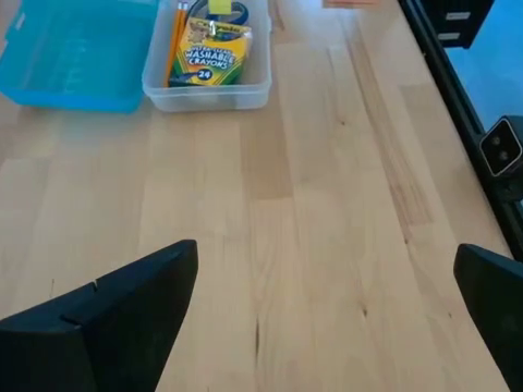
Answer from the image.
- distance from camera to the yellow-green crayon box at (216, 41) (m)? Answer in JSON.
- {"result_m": 0.386}
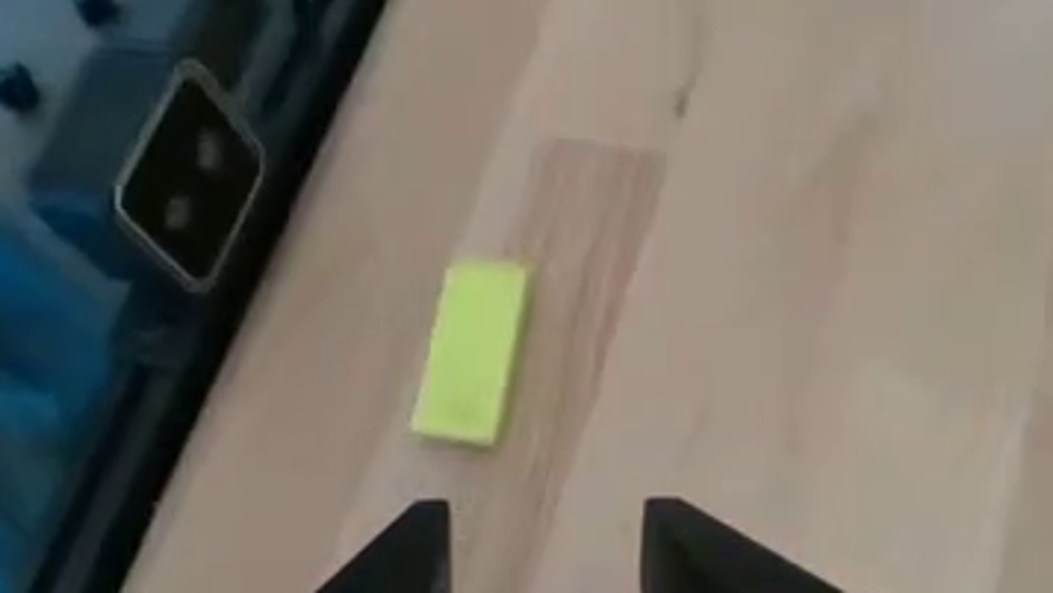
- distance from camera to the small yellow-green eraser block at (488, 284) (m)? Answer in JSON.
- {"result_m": 0.242}
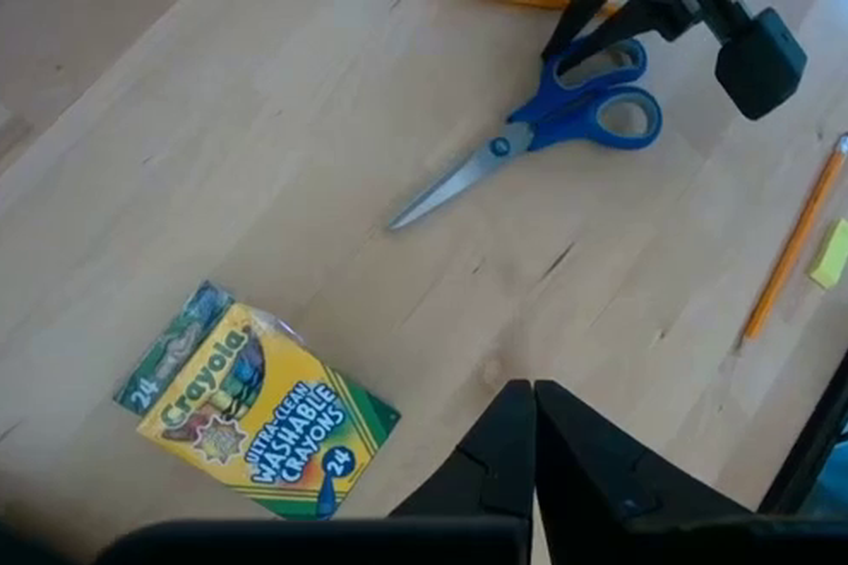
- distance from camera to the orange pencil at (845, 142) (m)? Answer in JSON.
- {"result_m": 0.407}
